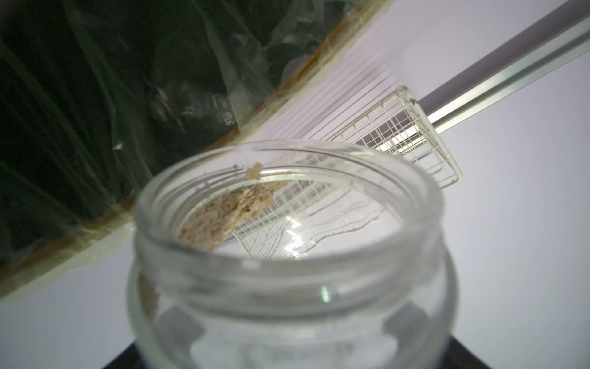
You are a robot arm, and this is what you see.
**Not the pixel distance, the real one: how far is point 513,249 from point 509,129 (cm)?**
17 centimetres

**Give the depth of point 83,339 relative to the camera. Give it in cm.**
44 centimetres

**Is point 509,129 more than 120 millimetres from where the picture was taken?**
yes

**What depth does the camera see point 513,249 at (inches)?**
12 inches

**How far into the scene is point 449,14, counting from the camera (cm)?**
26 centimetres

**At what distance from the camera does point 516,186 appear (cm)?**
28 centimetres

